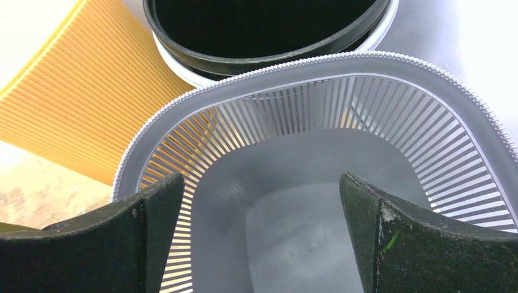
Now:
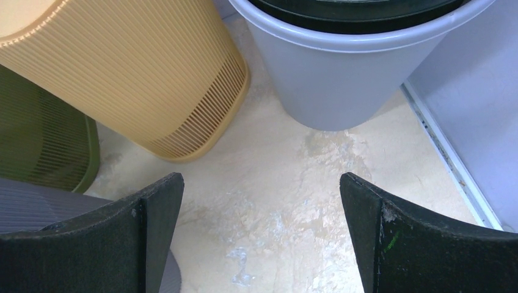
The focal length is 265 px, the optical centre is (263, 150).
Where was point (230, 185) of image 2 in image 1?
hidden
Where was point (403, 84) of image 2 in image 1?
[355, 112]
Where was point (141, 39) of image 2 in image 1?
[98, 96]
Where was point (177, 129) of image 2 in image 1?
hidden
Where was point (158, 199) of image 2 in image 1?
on the gripper
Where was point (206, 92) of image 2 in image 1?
hidden
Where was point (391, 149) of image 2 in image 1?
hidden
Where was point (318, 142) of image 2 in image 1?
hidden
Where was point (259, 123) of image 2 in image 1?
hidden
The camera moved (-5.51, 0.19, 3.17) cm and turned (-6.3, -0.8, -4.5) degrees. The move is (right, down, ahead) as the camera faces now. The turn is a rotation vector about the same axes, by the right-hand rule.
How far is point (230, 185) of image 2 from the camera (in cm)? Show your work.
Same point in image 1: hidden, so can't triangulate
Depth ≈ 44.5 cm
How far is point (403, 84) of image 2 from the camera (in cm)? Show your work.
Same point in image 1: (355, 112)
Lens distortion: small
Without the rotation = (355, 112) rotated by (6.3, 0.8, 4.5) degrees = (365, 89)
Shift in x = 365 − 403 = -38 px
Pixels from centre = 365 − 263 = 102 px
Depth = (focal length × move right − pixels from centre × move ahead) ÷ shift = (265 × (-5.51) − 102 × 3.17) ÷ (-38) = (-1460.15 − 323.34) ÷ (-38) = -1783.49 ÷ (-38) = 46.9 cm
